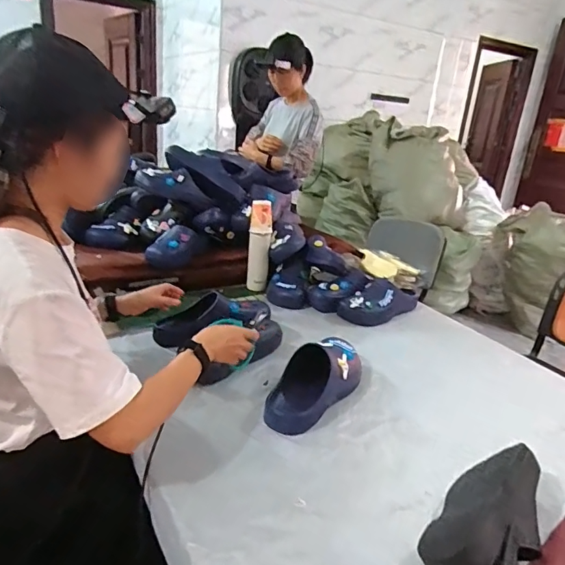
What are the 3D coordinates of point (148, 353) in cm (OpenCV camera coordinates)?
(-31.5, 16.7, 106.5)

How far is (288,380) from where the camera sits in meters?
0.888

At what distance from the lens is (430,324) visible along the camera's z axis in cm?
143.3

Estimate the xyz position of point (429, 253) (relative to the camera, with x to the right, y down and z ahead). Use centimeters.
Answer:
(78.8, -15.5, 241.8)

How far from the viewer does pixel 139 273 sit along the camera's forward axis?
133.9 centimetres

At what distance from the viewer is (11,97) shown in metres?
0.658

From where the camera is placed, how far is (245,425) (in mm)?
849

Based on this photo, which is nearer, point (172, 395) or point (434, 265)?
point (172, 395)

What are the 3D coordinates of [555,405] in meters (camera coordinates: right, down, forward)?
(0.642, 0.289, 1.065)

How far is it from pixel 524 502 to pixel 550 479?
0.210m

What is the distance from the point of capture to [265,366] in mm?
1058

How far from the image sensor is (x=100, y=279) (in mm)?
1265

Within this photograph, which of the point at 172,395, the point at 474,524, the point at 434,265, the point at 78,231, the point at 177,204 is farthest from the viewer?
the point at 434,265

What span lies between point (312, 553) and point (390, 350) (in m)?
0.714

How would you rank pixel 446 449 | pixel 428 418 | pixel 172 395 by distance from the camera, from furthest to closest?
pixel 428 418
pixel 446 449
pixel 172 395

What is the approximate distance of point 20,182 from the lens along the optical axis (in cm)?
70.2

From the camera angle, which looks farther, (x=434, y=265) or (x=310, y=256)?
(x=434, y=265)

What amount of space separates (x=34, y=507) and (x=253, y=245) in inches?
35.86

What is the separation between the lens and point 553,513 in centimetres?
72.6

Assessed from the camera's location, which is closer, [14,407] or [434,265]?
[14,407]

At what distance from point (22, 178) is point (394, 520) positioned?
76.1 cm

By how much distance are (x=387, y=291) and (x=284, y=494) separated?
0.792 meters

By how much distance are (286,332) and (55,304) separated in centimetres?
68.4
